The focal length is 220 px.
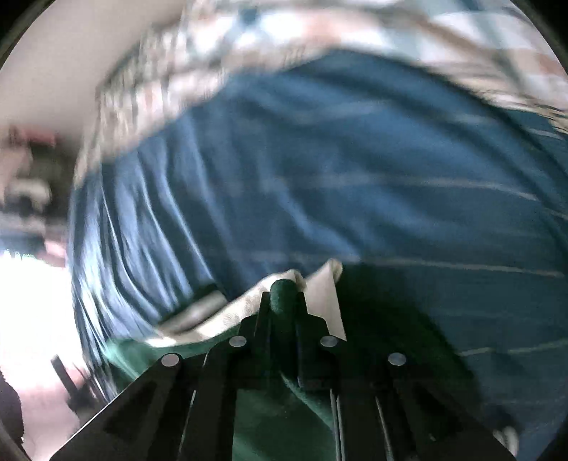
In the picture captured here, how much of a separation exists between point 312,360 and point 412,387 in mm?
36

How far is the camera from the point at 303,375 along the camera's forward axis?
6.1 centimetres

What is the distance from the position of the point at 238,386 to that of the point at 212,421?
21 mm

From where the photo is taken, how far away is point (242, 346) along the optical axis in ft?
0.235

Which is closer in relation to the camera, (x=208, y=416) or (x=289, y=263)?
(x=208, y=416)

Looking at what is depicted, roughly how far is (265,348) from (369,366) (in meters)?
0.039

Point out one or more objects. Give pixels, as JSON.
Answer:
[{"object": "garment", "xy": [284, 409]}]

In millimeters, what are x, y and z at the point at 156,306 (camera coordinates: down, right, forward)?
(110, -189, 272)

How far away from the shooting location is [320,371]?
62mm

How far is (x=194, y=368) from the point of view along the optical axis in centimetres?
6.3

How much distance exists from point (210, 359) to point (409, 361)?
69mm

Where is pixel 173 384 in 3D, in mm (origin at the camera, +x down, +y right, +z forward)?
(47, -35, 50)

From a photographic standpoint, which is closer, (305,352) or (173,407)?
(173,407)

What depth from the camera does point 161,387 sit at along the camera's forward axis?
4.7cm

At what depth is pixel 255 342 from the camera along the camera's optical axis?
3.09 inches

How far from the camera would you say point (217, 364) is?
61mm

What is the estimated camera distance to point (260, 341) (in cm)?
7.9
